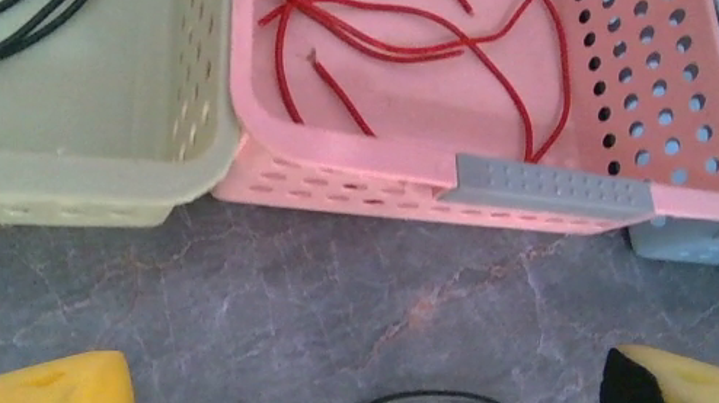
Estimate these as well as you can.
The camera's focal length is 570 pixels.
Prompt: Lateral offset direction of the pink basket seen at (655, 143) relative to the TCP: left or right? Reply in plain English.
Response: In the photo, the pink basket is found to the right of the gripper.

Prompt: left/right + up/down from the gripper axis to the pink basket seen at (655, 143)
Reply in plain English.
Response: The sideways and vertical offset from the gripper's axis to the pink basket seen at (655, 143) is 0.135 m right and 0.033 m down.

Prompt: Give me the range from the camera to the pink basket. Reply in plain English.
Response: The estimated depth of the pink basket from the camera is 0.263 m.

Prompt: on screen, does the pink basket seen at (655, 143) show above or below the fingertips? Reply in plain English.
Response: The pink basket seen at (655, 143) appears above the fingertips in the frame.

